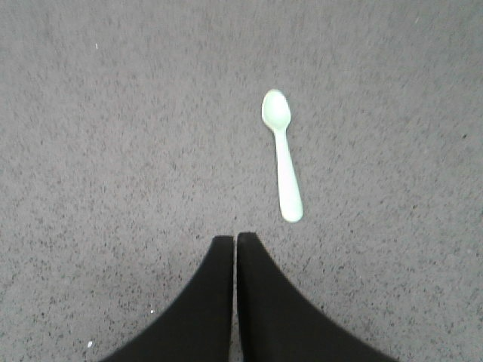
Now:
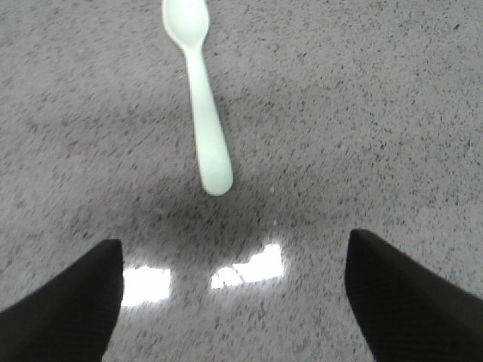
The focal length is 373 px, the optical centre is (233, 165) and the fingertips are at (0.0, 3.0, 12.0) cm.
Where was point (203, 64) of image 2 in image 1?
[286, 141]
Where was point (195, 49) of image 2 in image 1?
[281, 132]
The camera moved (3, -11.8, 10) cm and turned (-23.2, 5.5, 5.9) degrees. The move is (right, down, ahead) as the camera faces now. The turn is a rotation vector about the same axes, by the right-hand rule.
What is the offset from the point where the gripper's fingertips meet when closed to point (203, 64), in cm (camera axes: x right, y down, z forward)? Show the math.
In image 1: (286, 141)
Lens distortion: small
Without the rotation = (286, 141) rotated by (23.2, -5.5, -5.9) degrees = (242, -27)
Disparity in y = -27 - 64 = -91 px
Pixels from centre = -27 - 165 = -192 px
Depth = (focal length × move down - pixels from centre × move ahead) / disparity = (373 × (-11.8) - (-192) × 10) / (-91) = (-4401.4 - (-1920)) / (-91) = -2481.4 / (-91) = 27.3 cm
Right of the camera = (x - centre x) × depth / focal length = (203 - 233) × 27.3 / 373 = -2.2 cm
Down from the camera = (y - centre y) × depth / focal length = (64 - 165) × 27.3 / 373 = -7.4 cm
From the fingertips = (right, down, depth) - fingertips = (-2.2, -7.4, 27.3) - (0.0, 3.0, 12.0) = (-2.2, -10.4, 15.3) cm
If I closed now, would that point be between the fingertips? no
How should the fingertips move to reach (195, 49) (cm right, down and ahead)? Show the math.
In image 1: (281, 132)
Lens distortion: small
Without the rotation = (281, 132) rotated by (23.2, -5.5, -5.9) degrees = (236, -38)
Disparity in y = -38 - 49 = -87 px
Pixels from centre = -38 - 165 = -203 px
Depth = (focal length × move down - pixels from centre × move ahead) / disparity = (373 × (-11.8) - (-203) × 10) / (-87) = (-4401.4 - (-2030)) / (-87) = -2371.4 / (-87) = 27.3 cm
Right of the camera = (x - centre x) × depth / focal length = (195 - 233) × 27.3 / 373 = -2.8 cm
Down from the camera = (y - centre y) × depth / focal length = (49 - 165) × 27.3 / 373 = -8.5 cm
From the fingertips = (right, down, depth) - fingertips = (-2.8, -8.5, 27.3) - (0.0, 3.0, 12.0) = (-2.8, -11.5, 15.3) cm
If I closed now, would that point be between the fingertips? no
